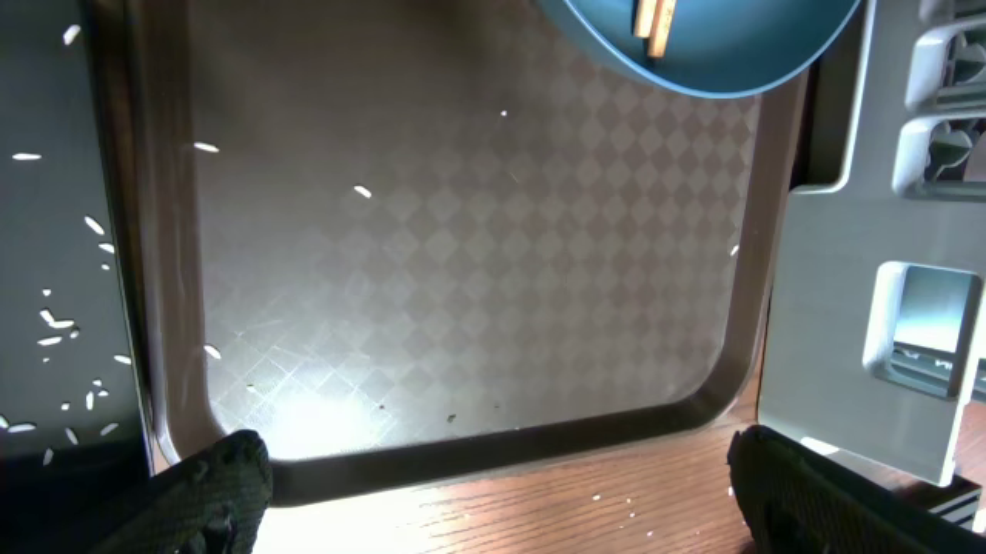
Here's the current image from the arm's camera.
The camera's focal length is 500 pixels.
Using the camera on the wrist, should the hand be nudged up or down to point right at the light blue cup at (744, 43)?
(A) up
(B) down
(A)

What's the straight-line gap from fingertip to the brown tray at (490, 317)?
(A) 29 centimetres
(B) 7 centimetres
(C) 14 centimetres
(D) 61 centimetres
(C)

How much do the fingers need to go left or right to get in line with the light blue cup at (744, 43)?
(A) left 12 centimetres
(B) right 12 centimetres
(B)

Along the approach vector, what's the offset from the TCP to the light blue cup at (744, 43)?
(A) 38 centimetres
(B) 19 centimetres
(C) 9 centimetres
(B)

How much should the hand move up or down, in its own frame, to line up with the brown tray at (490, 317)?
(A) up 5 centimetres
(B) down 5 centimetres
(B)

